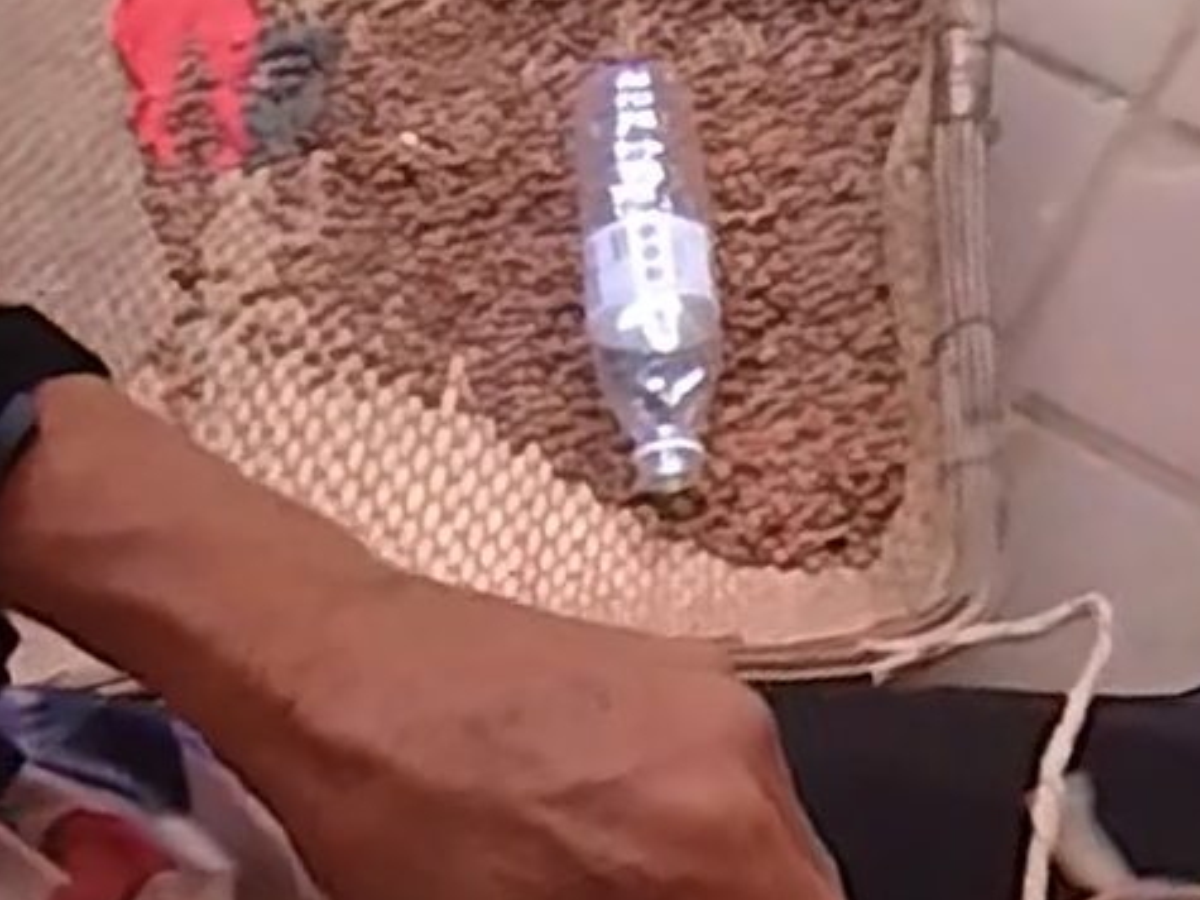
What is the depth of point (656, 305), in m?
0.946
